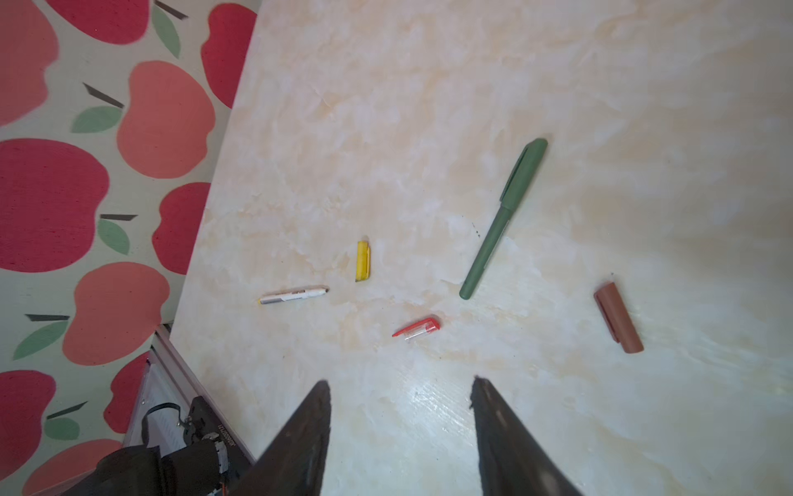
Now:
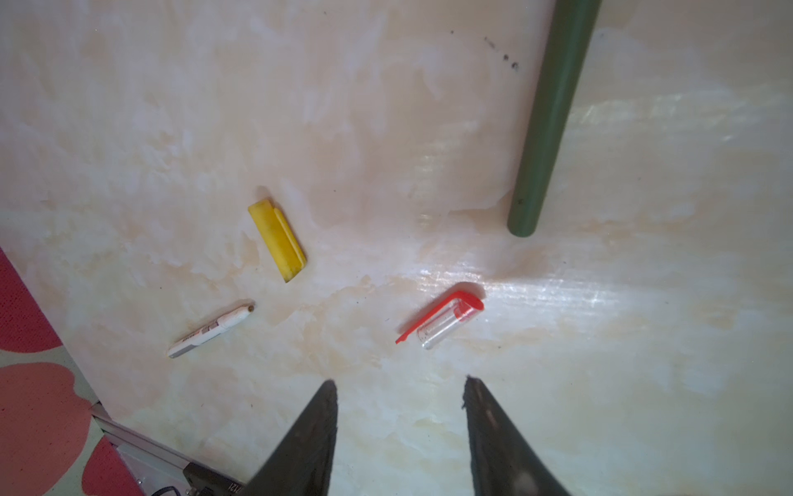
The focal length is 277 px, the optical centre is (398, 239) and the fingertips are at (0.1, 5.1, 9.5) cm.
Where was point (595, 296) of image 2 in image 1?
[488, 343]
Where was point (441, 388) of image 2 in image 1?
[403, 376]
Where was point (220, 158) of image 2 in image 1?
[356, 217]
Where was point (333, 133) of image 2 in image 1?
[408, 229]
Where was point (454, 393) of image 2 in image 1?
[409, 382]
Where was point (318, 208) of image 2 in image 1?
[386, 255]
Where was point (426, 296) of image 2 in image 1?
[416, 316]
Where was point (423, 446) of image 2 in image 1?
[376, 420]
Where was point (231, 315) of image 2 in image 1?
[314, 290]
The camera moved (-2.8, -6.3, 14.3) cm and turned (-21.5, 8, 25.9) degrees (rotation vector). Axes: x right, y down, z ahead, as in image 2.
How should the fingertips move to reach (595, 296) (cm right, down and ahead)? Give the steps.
Match in image 1: (488, 343)
Lens distortion: small
Corrected for the turn = (488, 343) rotated by (21.5, -8, -25.9) degrees = (456, 199)
Parallax in x = 456 - 595 = -139 px
Pixels from centre = 456 - 398 = 58 px
Depth = (focal length × move right - pixels from centre × move ahead) / parallax = (277 × (-2.8) - 58 × 14.3) / (-139) = (-775.6 - 829.4) / (-139) = -1605 / (-139) = 11.5 cm
Right of the camera ≈ 8.2 cm
Down from the camera ≈ 2.2 cm
Offset = (right, down, depth) - fingertips = (8.2, 2.2, 11.5) - (0.1, 5.1, 9.5) = (8.1, -2.9, 2.0) cm
Between the fingers? no
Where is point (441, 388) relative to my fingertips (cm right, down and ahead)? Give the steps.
Match in image 1: (403, 376)
Lens distortion: small
Corrected for the turn = (403, 376) rotated by (21.5, -8, -25.9) degrees = (398, 259)
Parallax in y = 259 - 388 = -129 px
Pixels from centre = 259 - 239 = 20 px
Depth = (focal length × move down - pixels from centre × move ahead) / parallax = (277 × (-6.3) - 20 × 14.3) / (-129) = (-1745.1 - 286) / (-129) = -2031.1 / (-129) = 15.7 cm
Right of the camera ≈ 2.5 cm
Down from the camera ≈ 7.8 cm
Offset = (right, down, depth) - fingertips = (2.5, 7.8, 15.7) - (0.1, 5.1, 9.5) = (2.4, 2.7, 6.2) cm
Between the fingers? no
